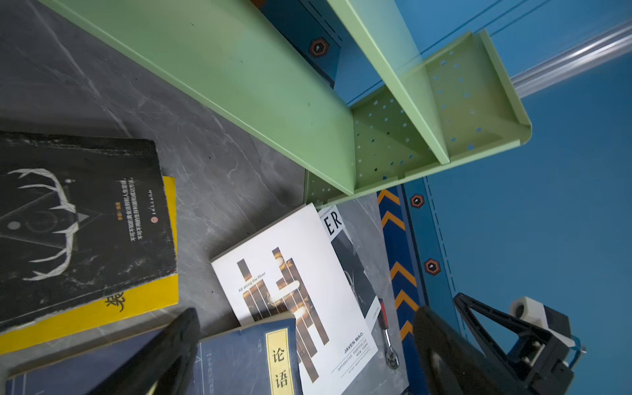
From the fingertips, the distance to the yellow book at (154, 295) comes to 232mm.
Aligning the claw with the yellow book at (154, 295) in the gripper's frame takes 167mm left and 116mm down.
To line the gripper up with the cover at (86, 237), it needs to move 204mm left.
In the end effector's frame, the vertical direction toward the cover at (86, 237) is down.
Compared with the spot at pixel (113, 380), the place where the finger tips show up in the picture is higher.
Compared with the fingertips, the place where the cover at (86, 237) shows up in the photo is higher.
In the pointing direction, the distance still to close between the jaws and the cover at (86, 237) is 108mm.
